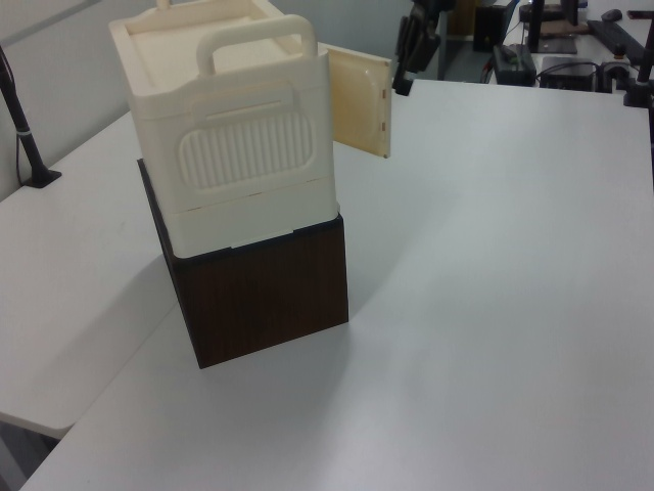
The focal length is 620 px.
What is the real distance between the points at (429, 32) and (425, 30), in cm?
1.6
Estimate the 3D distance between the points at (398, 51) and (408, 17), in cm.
5.9
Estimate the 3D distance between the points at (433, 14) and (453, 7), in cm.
3.4
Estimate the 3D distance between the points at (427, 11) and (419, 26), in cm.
2.3
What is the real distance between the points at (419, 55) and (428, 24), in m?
0.044
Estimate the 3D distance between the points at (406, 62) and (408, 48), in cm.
2.0
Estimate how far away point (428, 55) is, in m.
0.870
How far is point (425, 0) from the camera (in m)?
0.852
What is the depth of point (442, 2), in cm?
85.4
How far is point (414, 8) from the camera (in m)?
0.911
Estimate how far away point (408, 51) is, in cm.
89.4
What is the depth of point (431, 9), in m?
0.856
